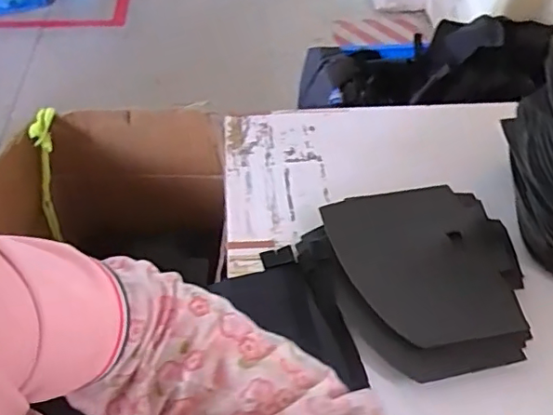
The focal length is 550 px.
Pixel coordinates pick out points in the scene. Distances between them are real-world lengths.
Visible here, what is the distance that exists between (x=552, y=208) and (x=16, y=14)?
2.222 meters

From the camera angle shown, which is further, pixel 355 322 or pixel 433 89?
pixel 433 89

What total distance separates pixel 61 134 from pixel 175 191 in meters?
0.278

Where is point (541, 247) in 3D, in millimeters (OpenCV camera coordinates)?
(325, 49, 680)

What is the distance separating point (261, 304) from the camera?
2.115 feet

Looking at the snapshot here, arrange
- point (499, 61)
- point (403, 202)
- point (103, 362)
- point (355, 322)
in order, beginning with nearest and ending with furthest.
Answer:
point (103, 362) → point (355, 322) → point (403, 202) → point (499, 61)

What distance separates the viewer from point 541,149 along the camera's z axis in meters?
0.686

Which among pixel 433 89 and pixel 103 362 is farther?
pixel 433 89

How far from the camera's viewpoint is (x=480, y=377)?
588 mm

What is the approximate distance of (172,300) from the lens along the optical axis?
39.5cm

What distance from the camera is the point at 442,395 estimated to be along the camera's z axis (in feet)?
1.873

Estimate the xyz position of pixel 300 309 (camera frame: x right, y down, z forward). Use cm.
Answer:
(2.7, 11.7, 62.7)

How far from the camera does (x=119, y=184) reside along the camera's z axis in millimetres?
1218

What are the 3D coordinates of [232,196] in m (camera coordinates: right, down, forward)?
(-0.062, -0.015, 0.767)

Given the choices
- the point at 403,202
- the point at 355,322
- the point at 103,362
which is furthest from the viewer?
the point at 403,202

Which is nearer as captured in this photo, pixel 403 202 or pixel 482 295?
pixel 482 295

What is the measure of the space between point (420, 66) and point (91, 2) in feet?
5.840

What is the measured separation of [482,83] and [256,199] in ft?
2.155

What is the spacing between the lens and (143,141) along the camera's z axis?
3.767 feet

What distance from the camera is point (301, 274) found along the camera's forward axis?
2.201ft

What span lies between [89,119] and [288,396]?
2.842 feet

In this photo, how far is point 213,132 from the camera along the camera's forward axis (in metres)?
1.153

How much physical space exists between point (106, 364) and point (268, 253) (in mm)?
366
